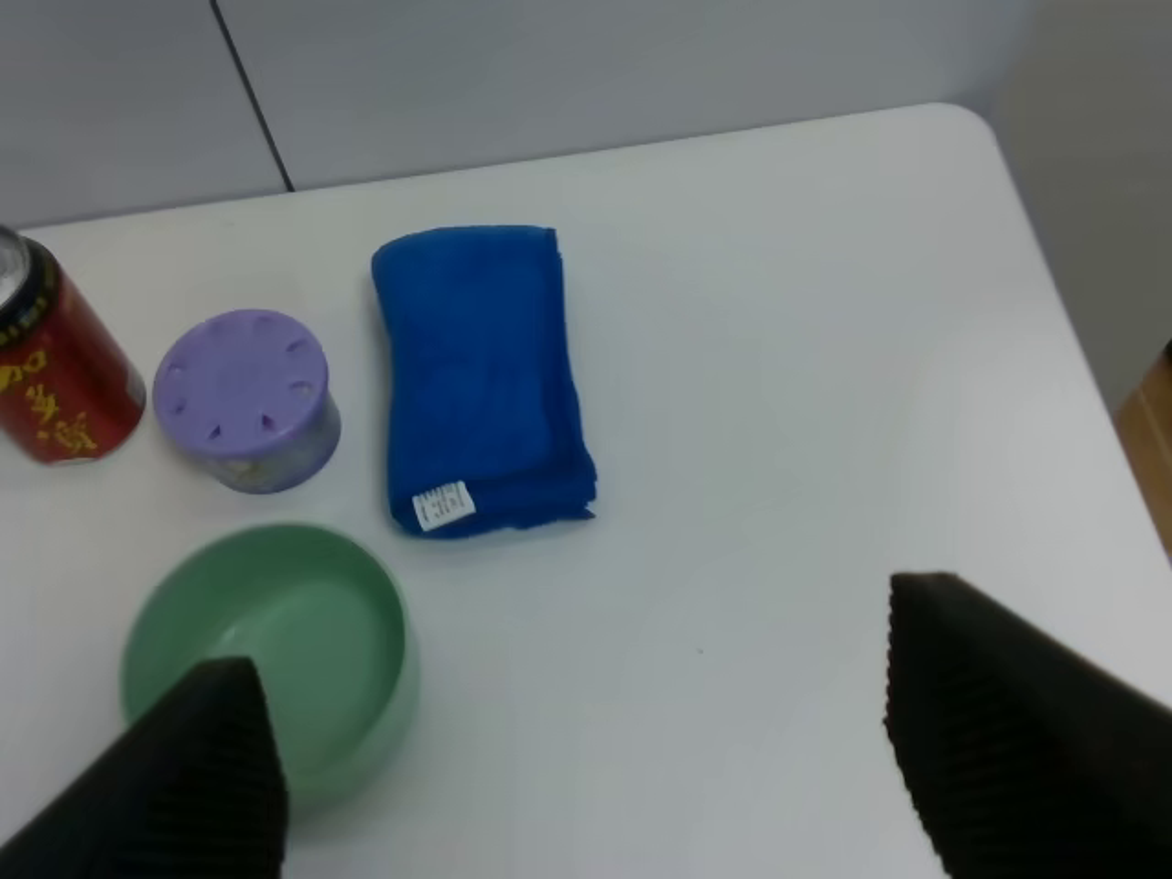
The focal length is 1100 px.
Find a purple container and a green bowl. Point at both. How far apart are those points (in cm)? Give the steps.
Purple container: at (244, 401), depth ~ 50.0 cm
Green bowl: at (268, 652), depth ~ 49.3 cm
Difference across the image ~ 11.3 cm
Depth difference = 50.0 - 49.3 = 0.7 cm
Distance = sqrt(difference across the image**2 + depth difference**2) = sqrt(11.3**2 + 0.7**2) = 11.3 cm
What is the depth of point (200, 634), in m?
0.49
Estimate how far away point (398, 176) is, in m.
0.66
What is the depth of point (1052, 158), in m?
0.69
